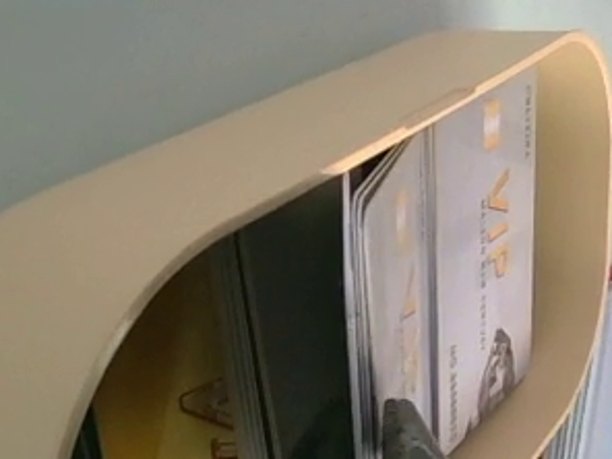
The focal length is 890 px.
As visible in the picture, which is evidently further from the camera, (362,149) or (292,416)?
(292,416)

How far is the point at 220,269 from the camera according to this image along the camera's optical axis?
0.145 m

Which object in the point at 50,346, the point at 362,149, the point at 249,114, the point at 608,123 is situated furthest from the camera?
the point at 608,123

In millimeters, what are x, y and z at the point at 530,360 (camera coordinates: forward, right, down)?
(245, 64, 37)

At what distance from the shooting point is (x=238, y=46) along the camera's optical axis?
0.571 ft

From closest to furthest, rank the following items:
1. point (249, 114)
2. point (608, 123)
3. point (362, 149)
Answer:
point (362, 149)
point (249, 114)
point (608, 123)

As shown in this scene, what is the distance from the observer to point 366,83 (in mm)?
170

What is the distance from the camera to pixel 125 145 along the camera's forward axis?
0.154 metres

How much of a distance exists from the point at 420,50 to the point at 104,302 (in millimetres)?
114

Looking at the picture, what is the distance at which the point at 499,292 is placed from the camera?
8.68 inches

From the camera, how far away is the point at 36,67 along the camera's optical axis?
5.44 inches

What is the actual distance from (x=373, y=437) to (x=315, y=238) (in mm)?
42

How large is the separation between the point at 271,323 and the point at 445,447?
74 mm

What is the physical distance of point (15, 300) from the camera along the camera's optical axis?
0.350 feet

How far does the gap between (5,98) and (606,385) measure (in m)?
0.313

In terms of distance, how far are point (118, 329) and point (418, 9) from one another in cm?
15.5

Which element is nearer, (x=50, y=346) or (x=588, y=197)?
(x=50, y=346)

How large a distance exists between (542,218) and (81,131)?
13.9 cm

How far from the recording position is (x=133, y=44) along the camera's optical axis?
0.500 ft

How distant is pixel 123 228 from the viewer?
0.112 m

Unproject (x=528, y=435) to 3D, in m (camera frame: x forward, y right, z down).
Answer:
(0.227, 0.059, 0.054)

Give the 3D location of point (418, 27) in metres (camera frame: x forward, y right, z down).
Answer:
(0.229, 0.029, -0.051)
